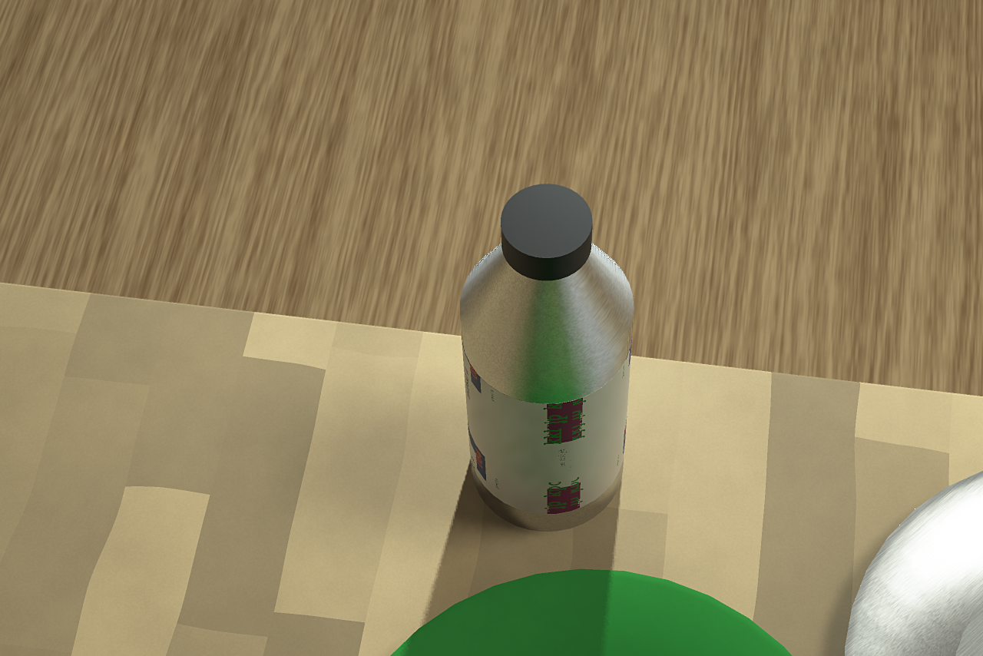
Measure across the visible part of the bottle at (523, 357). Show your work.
Actual size ≈ 5.9 cm
Edges: (463, 357), (630, 357)
Size in pixels = 630 − 463 = 167 px
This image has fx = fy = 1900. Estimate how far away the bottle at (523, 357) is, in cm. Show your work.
Distance from the camera = focal length × actual size / size in pixels = 1900 × 5.9 / 167 = 67.1 cm
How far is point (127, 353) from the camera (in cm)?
79.1
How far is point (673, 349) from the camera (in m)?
1.788
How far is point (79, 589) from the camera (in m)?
0.733
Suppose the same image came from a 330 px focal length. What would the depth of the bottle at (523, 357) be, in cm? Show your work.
Distance from the camera = focal length × actual size / size in pixels = 330 × 5.9 / 167 = 11.7 cm
